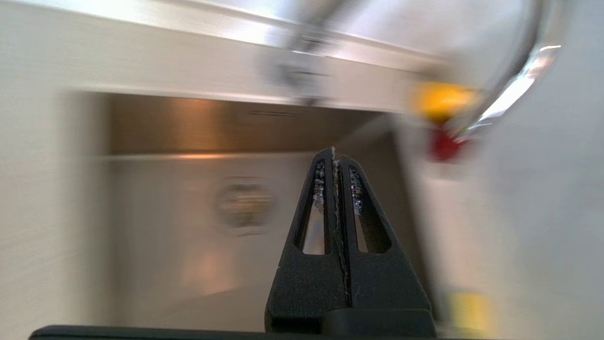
point (417, 109) vs point (189, 296) nearer = point (189, 296)
estimated depth of point (253, 110) (inches) = 17.9
more distant: point (440, 232) or point (290, 42) = point (440, 232)
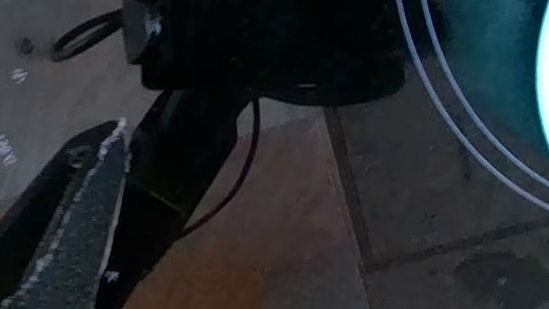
estimated depth of point (464, 170) (inches) = 7.2
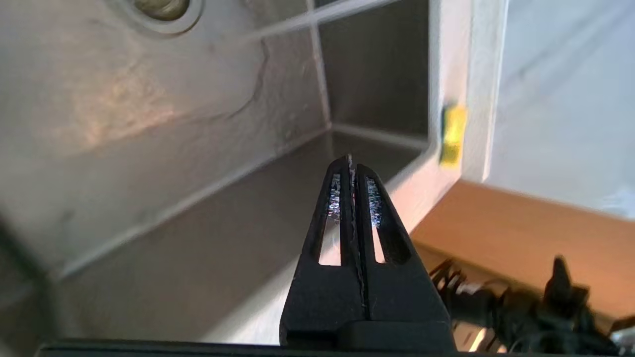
estimated depth of point (272, 258) (inches) = 13.0
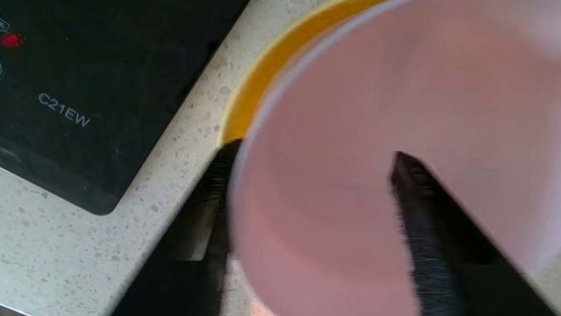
estimated depth of point (126, 181) (inches) = 6.9
